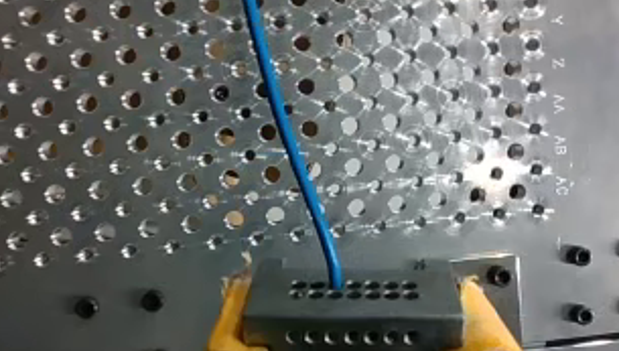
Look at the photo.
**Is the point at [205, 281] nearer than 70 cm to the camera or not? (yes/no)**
yes

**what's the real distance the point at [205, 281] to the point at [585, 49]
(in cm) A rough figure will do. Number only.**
22

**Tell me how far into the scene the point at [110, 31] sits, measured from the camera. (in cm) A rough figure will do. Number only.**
29

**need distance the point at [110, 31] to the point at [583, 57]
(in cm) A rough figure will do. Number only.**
22

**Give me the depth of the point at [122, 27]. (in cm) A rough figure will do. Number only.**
29

